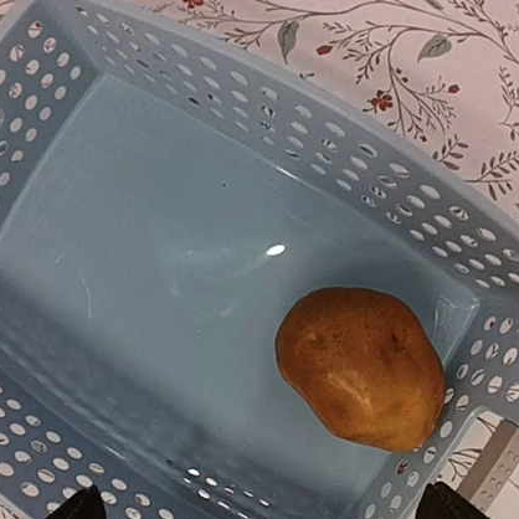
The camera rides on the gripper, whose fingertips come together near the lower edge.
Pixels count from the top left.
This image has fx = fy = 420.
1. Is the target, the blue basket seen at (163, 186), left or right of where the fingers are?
Left, as far as I can tell.
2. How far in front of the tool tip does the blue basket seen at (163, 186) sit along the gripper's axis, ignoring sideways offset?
16.7 cm or so.
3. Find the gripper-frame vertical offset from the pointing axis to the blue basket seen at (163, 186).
Move the gripper 4.6 cm up.
